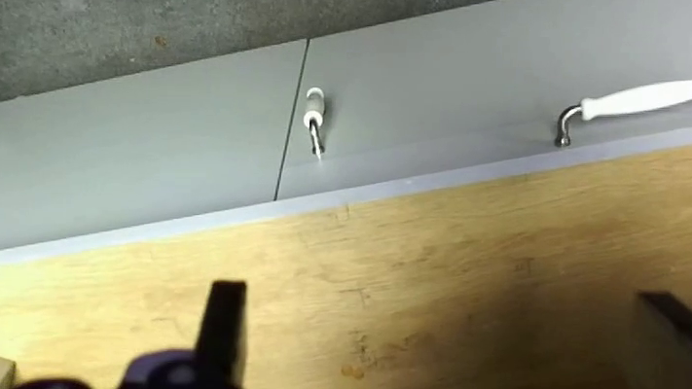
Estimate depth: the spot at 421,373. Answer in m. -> Roughly 0.519 meters.
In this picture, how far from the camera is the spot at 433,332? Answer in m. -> Estimated at 0.507 meters.
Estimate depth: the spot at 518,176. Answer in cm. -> 46.7 centimeters, roughly.
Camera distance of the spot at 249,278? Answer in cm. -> 48.9 centimeters from the camera.
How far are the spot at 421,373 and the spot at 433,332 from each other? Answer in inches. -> Just about 1.4 inches.
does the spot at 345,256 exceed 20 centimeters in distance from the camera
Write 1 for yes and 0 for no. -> 1
